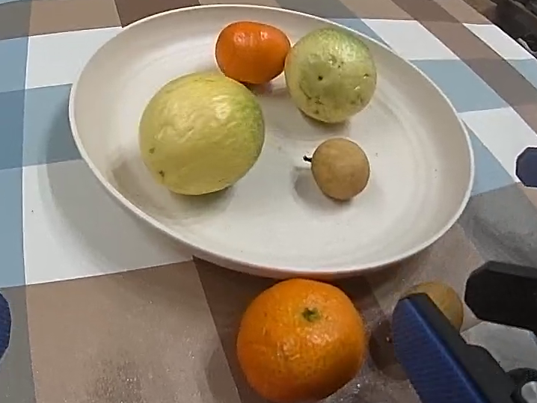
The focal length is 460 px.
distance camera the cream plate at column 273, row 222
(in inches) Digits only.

8.6

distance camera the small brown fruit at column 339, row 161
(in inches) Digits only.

8.5

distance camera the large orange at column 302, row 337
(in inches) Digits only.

5.5

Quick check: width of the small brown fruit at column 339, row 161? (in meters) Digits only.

0.028

